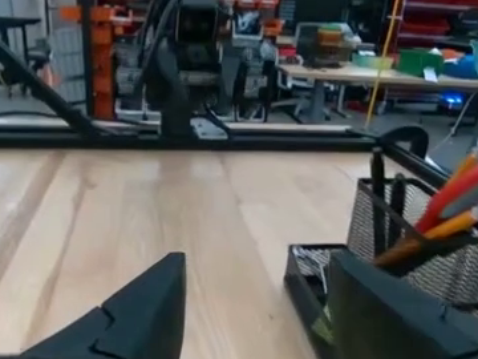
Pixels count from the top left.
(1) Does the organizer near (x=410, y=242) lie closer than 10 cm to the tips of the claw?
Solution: No
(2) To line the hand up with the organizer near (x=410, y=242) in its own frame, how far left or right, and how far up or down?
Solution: Right: 11.6 cm / down: 6.9 cm
